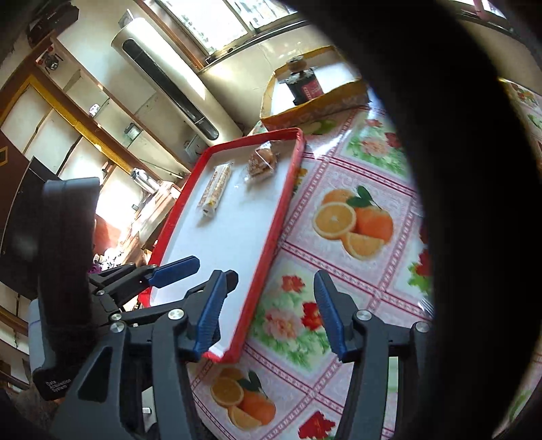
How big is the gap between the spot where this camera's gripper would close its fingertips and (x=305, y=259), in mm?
92

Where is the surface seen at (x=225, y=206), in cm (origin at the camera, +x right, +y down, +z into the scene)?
(-6.1, -2.3, 28.3)

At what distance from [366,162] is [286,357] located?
0.789 feet

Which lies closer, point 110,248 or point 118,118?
point 118,118

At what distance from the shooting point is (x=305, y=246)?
8.60 inches

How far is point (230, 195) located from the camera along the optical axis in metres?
0.288

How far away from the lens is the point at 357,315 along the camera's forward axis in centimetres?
7.4

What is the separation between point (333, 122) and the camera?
0.275 m

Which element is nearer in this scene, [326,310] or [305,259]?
[326,310]

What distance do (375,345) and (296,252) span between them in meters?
0.162

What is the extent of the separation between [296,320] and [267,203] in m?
0.140

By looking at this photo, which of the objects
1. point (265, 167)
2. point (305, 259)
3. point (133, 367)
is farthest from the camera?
point (265, 167)

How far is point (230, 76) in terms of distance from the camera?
144.8 centimetres

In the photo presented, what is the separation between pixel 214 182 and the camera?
297 millimetres

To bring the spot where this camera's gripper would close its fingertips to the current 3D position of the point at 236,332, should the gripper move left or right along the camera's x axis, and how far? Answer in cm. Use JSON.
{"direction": "left", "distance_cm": 3.1}

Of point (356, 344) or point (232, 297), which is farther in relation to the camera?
point (232, 297)

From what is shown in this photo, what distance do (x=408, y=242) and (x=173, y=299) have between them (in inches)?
11.90

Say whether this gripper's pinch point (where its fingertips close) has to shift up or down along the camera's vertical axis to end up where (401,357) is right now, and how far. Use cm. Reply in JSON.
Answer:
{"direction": "down", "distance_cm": 1.8}

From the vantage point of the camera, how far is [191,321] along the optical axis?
72 millimetres

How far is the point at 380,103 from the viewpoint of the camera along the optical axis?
0.839 feet

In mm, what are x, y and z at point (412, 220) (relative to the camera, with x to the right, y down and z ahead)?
(156, -4, 189)

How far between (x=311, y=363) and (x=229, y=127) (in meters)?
2.018

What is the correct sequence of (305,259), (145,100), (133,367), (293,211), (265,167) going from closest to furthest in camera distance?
(133,367)
(305,259)
(293,211)
(265,167)
(145,100)

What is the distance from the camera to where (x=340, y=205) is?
22.3 cm

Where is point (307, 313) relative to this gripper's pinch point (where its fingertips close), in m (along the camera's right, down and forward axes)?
(0.037, 0.054, 0.063)

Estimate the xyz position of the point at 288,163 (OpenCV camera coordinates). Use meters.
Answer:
(0.025, -0.076, 0.258)

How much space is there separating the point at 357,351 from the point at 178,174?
2.219 m
